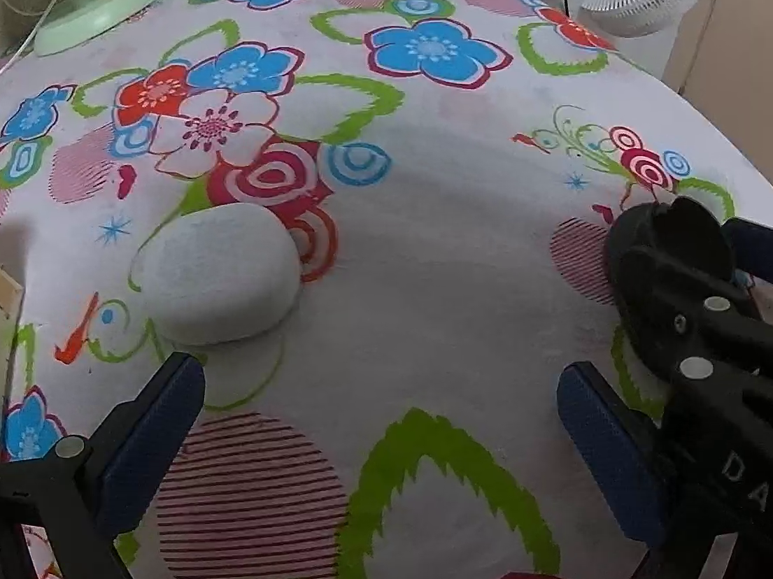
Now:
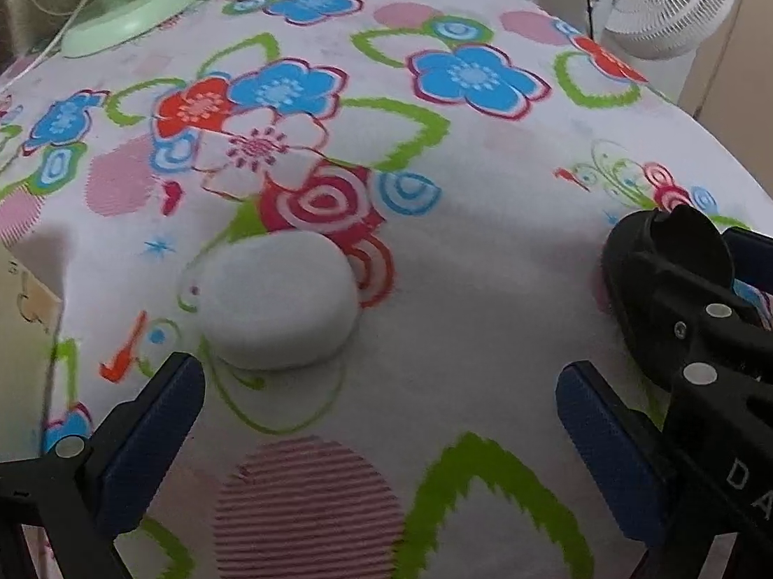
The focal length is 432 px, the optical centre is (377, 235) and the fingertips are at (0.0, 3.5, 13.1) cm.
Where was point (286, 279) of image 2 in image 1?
[224, 250]
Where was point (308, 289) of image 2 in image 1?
[249, 262]
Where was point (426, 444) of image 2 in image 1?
[370, 420]
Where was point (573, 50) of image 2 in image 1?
[538, 21]
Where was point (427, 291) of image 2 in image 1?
[373, 261]
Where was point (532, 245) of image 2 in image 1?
[486, 211]
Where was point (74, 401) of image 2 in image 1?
[31, 384]
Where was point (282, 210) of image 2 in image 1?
[230, 187]
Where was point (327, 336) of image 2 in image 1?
[268, 308]
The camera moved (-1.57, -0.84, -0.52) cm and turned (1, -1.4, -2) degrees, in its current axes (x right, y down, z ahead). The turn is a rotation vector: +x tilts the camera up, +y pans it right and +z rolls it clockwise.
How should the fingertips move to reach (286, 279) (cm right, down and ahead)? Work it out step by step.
Same point in image 1: (224, 250)
Lens distortion: too large to triangulate
Estimated depth ≈ 13.2 cm
Right of the camera = (x − centre x) × depth / focal length = (286 − 377) × 13.2 / 432 = -2.8 cm
Down from the camera = (y − centre y) × depth / focal length = (279 − 235) × 13.2 / 432 = 1.3 cm
Offset = (right, down, depth) − fingertips = (-2.8, 1.3, 13.2) − (0.0, 3.5, 13.1) = (-2.8, -2.2, 0.1) cm
Between the fingers? no
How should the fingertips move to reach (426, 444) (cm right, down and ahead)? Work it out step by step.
Same point in image 1: (370, 420)
Lens distortion: too large to triangulate
Estimated depth ≈ 11.7 cm
Right of the camera ≈ 1.5 cm
Down from the camera ≈ 6.2 cm
Offset = (right, down, depth) − fingertips = (1.5, 6.2, 11.7) − (0.0, 3.5, 13.1) = (1.5, 2.7, -1.4) cm
Between the fingers? no
